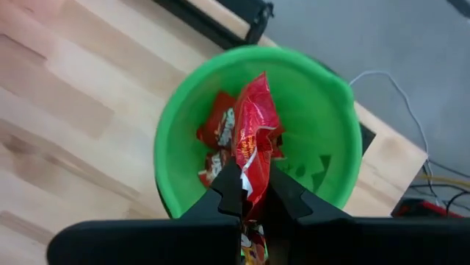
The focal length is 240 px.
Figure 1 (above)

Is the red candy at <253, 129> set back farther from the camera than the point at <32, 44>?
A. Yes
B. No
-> B. No
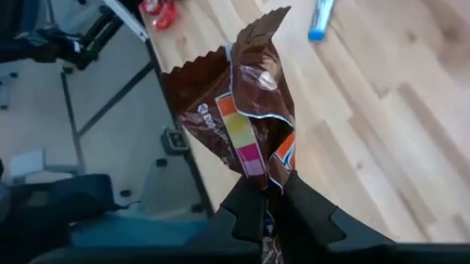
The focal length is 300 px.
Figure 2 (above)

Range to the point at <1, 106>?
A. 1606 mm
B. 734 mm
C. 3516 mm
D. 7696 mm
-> C. 3516 mm
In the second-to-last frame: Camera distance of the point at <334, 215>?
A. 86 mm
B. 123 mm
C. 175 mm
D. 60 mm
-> D. 60 mm
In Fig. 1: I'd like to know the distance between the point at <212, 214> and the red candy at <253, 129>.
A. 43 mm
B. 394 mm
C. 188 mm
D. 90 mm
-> A. 43 mm
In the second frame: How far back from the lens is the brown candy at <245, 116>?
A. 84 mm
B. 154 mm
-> A. 84 mm
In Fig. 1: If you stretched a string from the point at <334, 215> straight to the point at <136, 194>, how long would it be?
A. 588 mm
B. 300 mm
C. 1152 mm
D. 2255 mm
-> B. 300 mm
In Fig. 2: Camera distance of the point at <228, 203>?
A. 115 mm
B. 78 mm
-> B. 78 mm
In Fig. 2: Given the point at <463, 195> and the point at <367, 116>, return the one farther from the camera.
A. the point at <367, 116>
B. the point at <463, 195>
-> A. the point at <367, 116>
